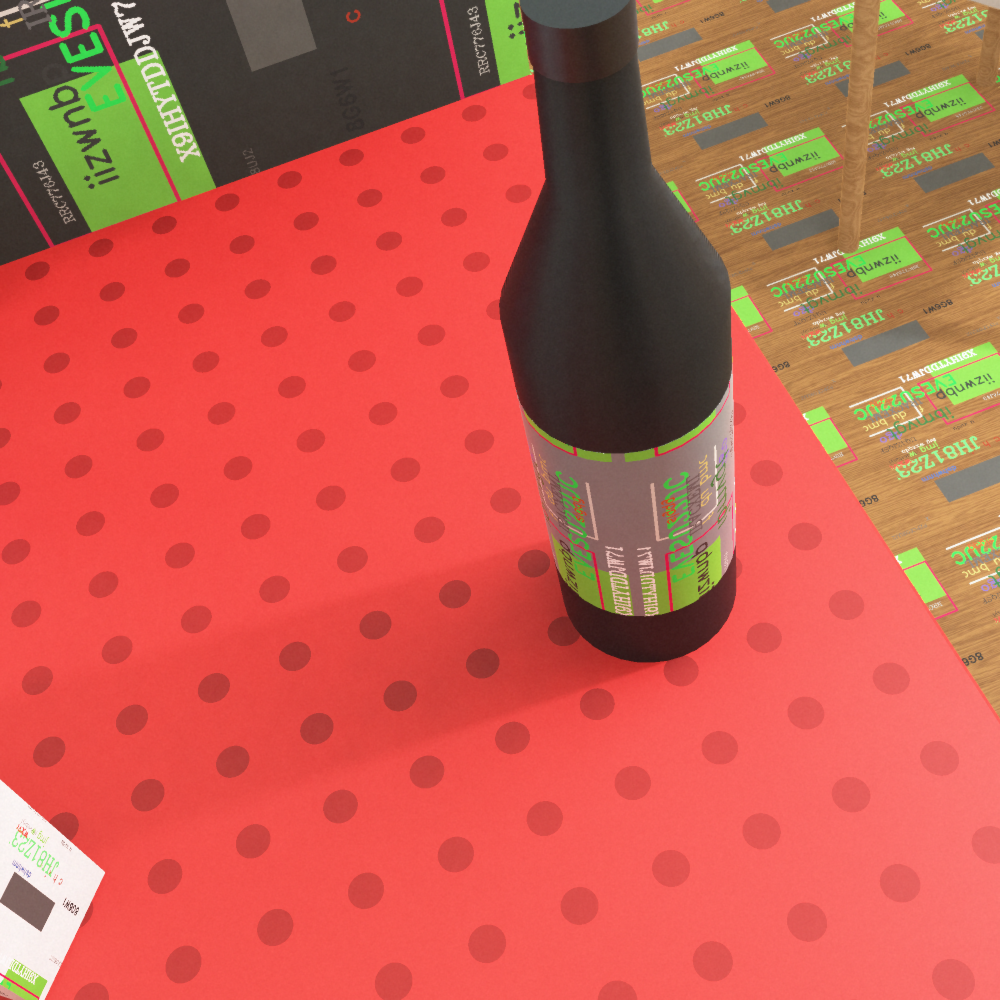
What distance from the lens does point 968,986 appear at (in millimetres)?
486

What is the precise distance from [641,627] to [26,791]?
0.898ft

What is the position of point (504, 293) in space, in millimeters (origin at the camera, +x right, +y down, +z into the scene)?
(1, -68, 447)

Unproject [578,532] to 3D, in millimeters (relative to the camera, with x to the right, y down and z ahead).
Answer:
(29, 12, 508)

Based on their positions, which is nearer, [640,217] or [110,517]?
[640,217]

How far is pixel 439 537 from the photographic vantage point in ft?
2.067

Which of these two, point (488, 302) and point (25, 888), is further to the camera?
point (488, 302)

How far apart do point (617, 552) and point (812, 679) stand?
115 millimetres

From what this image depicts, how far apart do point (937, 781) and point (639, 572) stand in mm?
143

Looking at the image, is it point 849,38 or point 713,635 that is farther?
point 849,38

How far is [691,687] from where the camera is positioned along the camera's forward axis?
56.8 centimetres

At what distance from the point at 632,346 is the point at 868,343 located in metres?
1.382

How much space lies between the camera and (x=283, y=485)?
2.169ft

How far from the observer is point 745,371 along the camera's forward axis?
65.8 cm

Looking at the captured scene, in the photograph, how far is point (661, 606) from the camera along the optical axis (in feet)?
1.768

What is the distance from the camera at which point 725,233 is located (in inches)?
73.62

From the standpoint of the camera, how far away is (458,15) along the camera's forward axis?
929mm
